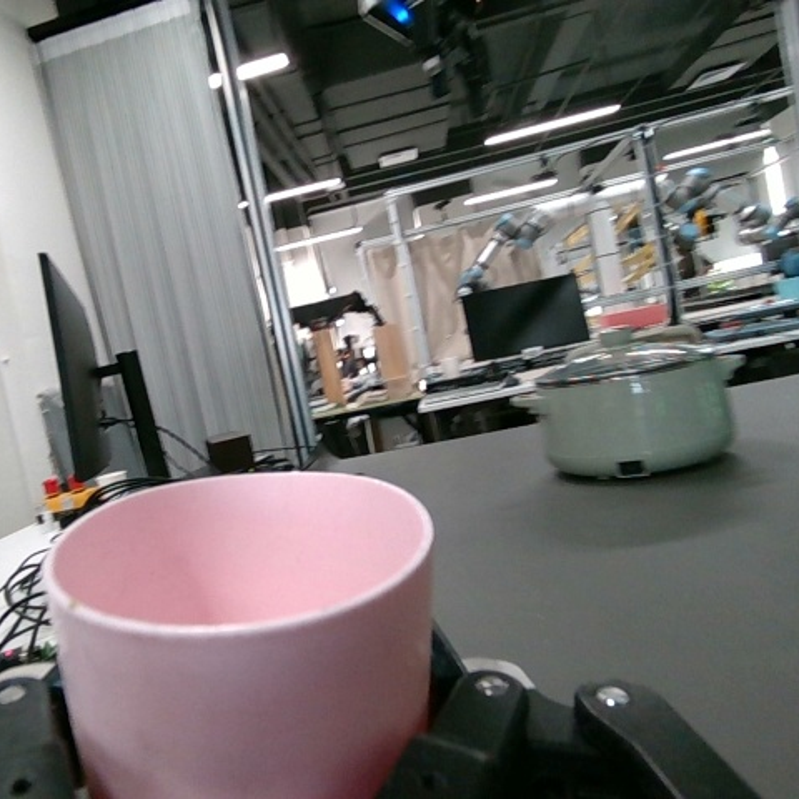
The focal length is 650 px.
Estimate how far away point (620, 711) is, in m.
0.103
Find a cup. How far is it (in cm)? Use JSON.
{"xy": [242, 641], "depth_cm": 8.7}
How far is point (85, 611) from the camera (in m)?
0.095
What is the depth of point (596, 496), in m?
0.789
